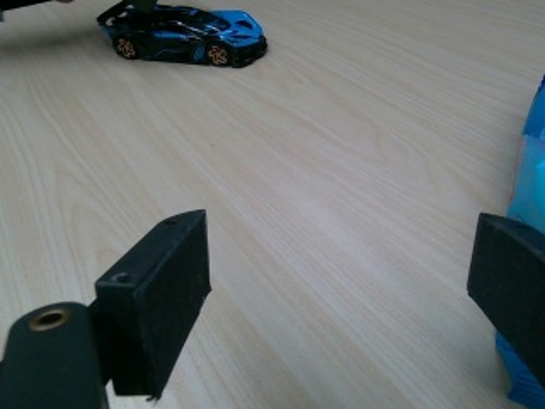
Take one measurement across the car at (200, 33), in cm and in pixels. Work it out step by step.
True size ≈ 15.6 cm
Edges: (100, 26), (267, 39)
Size in the image = sqrt((267 - 100)^2 + (39 - 26)^2) = 168 px
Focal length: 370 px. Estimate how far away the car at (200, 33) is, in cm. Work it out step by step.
Depth = focal length * true size / size in the image = 370 * 15.6 / 168 = 34.4 cm
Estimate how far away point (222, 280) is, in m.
0.178
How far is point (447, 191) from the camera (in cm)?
21.5
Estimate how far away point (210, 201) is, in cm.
21.4
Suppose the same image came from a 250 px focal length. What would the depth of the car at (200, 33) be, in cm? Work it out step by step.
Depth = focal length * true size / size in the image = 250 * 15.6 / 168 = 23.2 cm
